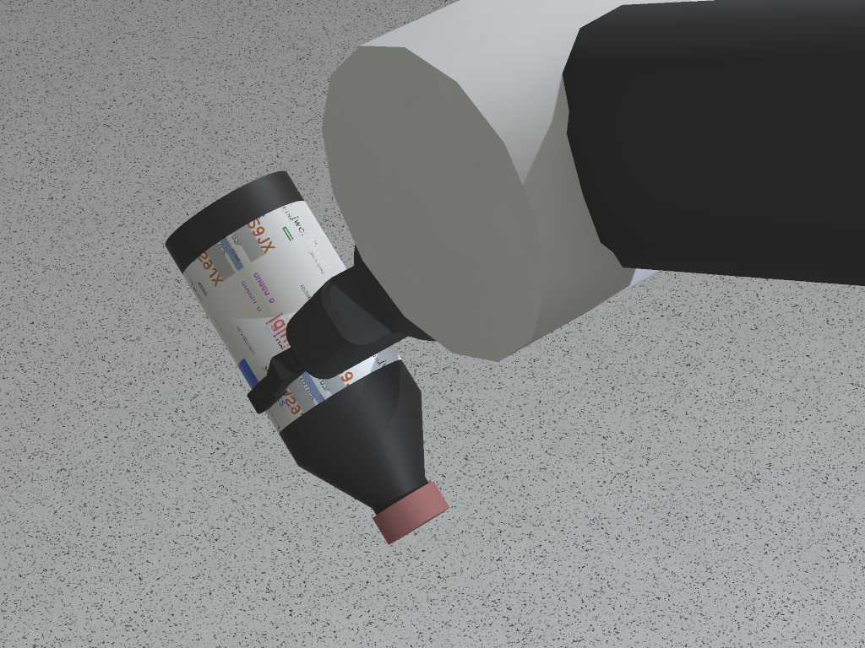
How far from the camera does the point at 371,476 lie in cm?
101.0

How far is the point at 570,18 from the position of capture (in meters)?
0.759

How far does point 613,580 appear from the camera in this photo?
2.154 m

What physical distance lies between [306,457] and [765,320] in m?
1.475

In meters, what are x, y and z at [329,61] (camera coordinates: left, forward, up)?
(0.118, 2.796, 0.301)

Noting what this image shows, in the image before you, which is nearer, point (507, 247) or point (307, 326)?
point (507, 247)

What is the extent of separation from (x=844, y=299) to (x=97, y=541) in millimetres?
794

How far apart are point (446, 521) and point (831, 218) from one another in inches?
61.71

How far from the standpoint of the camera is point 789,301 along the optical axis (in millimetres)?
2458

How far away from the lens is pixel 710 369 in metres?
2.377

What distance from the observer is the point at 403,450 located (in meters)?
1.011

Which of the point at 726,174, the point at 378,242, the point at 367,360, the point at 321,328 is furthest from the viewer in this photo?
the point at 367,360

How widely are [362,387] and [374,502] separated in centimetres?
5.1

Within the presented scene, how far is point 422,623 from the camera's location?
2115mm

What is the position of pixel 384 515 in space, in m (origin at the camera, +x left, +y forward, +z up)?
(0.020, 1.015, -0.080)

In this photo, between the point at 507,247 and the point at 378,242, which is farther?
the point at 378,242

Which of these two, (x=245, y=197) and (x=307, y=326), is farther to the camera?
(x=245, y=197)

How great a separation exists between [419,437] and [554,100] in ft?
1.008

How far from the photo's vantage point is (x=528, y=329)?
2.487ft

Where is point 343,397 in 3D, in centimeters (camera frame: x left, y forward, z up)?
(3.6, 100.1, -3.0)

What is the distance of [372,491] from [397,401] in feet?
0.130

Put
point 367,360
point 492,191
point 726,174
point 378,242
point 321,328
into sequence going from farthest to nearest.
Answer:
point 367,360 > point 321,328 > point 378,242 > point 492,191 > point 726,174

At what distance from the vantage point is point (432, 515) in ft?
3.321
